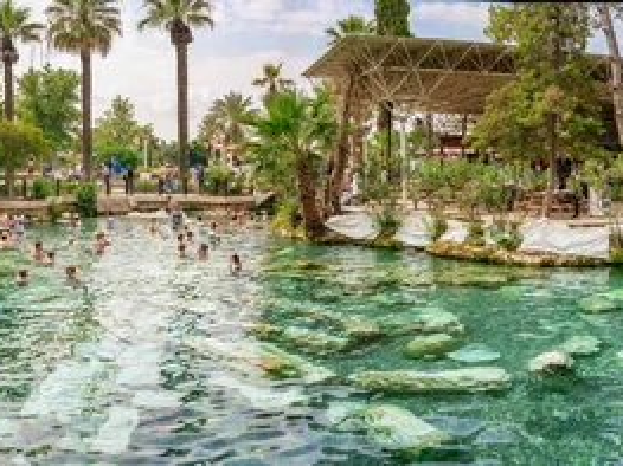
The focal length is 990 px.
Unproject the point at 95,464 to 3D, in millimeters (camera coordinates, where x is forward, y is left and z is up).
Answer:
(8447, 1818, -1960)

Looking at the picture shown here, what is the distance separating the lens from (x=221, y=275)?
67.9 feet

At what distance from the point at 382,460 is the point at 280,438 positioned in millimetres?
1110

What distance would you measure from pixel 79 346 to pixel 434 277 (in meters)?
8.17

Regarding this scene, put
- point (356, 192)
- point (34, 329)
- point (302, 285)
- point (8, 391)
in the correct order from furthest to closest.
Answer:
point (356, 192) > point (302, 285) > point (34, 329) > point (8, 391)

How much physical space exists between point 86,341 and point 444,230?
11.4 meters

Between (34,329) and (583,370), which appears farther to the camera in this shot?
(34,329)

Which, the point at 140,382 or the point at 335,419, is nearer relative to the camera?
the point at 335,419

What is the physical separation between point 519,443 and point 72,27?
1589 inches

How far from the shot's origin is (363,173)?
31.7 metres

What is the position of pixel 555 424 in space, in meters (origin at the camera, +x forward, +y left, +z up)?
(9.51, -2.35, -1.84)

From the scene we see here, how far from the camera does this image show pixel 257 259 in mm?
23227

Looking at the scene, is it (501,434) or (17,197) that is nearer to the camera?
(501,434)

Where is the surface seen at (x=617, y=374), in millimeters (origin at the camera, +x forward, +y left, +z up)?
(11407, -3532, -1642)

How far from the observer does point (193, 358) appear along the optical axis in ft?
41.4

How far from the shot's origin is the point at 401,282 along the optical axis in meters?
18.9

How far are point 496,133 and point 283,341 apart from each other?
16.3 m

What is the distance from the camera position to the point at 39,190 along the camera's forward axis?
39502 mm

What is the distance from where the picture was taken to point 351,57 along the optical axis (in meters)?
30.4

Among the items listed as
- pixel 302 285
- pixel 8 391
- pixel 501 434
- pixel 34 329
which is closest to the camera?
pixel 501 434

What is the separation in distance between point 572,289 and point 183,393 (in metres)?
9.03

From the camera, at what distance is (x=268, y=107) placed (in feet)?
84.4

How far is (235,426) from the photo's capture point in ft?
31.4
